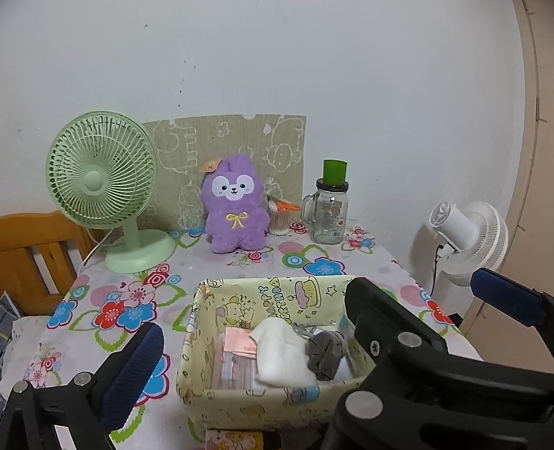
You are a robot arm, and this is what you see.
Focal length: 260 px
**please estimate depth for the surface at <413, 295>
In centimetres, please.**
Roughly 41.1 cm.

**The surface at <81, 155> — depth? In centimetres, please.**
The surface at <81, 155> sits about 30.8 cm away.

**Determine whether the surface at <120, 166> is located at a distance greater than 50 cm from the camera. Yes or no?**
No

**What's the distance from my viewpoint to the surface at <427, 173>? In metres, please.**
That's 0.720 m.

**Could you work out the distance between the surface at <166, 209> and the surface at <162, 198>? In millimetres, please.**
Somewhere around 32 mm.

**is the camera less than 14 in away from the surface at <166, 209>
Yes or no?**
No

